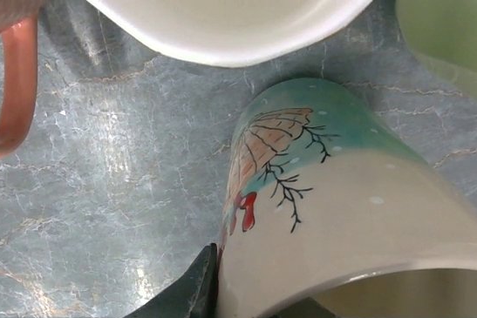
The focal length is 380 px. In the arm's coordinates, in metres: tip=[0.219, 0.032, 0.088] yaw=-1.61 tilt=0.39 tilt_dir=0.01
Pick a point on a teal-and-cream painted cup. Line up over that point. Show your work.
Teal-and-cream painted cup: at (354, 233)
Spot straight below the gripper: (238, 170)
Gap right in the picture ≈ 0.029 m
Gap up in the picture ≈ 0.041 m (as if seen from straight overhead; perspective puts the point's pixel below the landing spot)
Picture right, in the arm's axes = (cos(yaw), sin(yaw)) = (cos(-1.61), sin(-1.61)) = (-0.039, -0.999)
Picture up, in the arm's axes = (-sin(yaw), cos(yaw)) = (0.999, -0.039)
Move = gap right × picture right + gap up × picture up = 0.029 × (-0.039, -0.999) + 0.041 × (0.999, -0.039) = (0.040, -0.031) m
Target = tip + move = (0.219, 0.032) + (0.040, -0.031) = (0.259, 0.001) m
Length of the move = √(0.040² + (-0.031)²) = 0.051 m
Lined up to begin with (within 0.02 m)? 0.051 ≥ 0.02, so no
